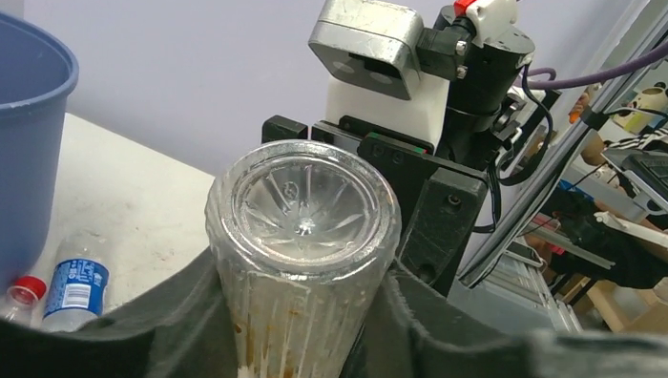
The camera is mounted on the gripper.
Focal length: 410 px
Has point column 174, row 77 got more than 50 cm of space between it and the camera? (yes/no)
Yes.
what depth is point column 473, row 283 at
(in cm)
The camera is 88.4 cm from point column 473, row 283.
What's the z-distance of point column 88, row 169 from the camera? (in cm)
70.1 cm, roughly.
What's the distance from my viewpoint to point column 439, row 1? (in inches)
It's about 27.2 in away.
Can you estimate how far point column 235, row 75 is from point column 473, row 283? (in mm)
roughly 647 mm
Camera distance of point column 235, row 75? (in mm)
I'd say 784 mm.
